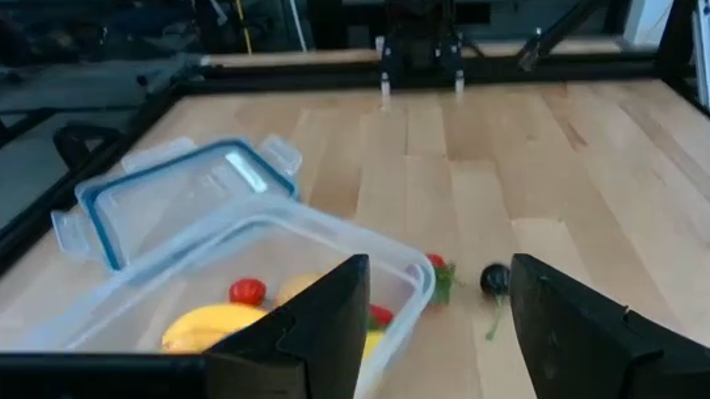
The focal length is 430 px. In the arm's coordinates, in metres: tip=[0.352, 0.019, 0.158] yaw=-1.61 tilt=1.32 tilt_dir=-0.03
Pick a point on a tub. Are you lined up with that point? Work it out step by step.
Tub: pixel (264, 274)
Where the gripper would land if it went straight down: below the picture
Error right in the picture ~ -0.127 m
Error up in the picture ~ 0.161 m
Picture right, in the arm's axes = (cos(yaw), sin(yaw)) = (cos(-1.61), sin(-1.61)) = (-0.039, -0.999)
Picture up, in the arm's axes = (-sin(yaw), cos(yaw)) = (0.999, -0.039)
Move = error right * picture right + error up * picture up = -0.127 * (-0.039, -0.999) + 0.161 * (0.999, -0.039) = (0.166, 0.121) m
Goal = tip + move = (0.352, 0.019) + (0.166, 0.121) = (0.518, 0.140) m
Length of the move = sqrt(0.166**2 + 0.121**2) = 0.205 m
Lined up (within 0.02 m)? 0.205 >= 0.02, so no
